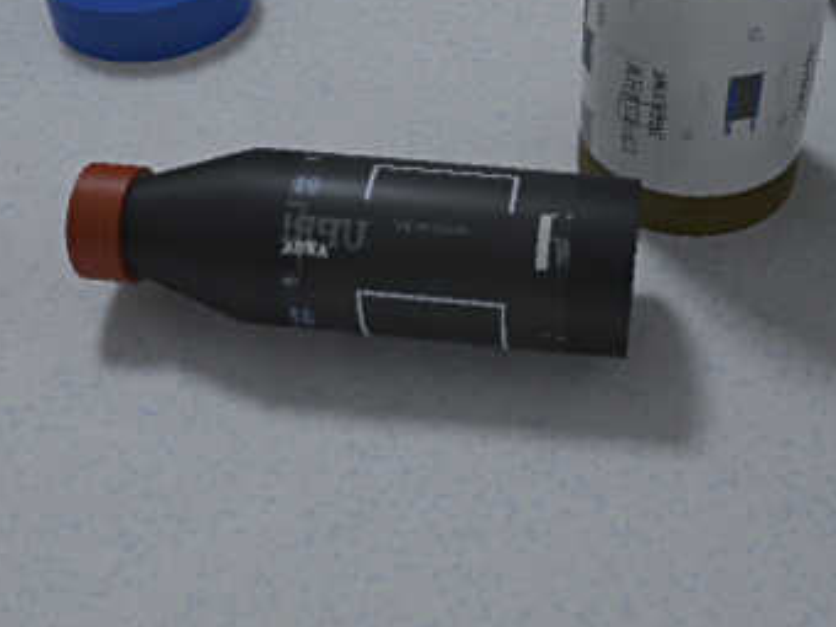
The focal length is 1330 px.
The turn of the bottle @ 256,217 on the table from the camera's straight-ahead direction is 76°.
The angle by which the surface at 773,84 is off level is 90°.
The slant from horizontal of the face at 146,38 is 90°.
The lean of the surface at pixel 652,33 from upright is 0°.
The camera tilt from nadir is 44°.
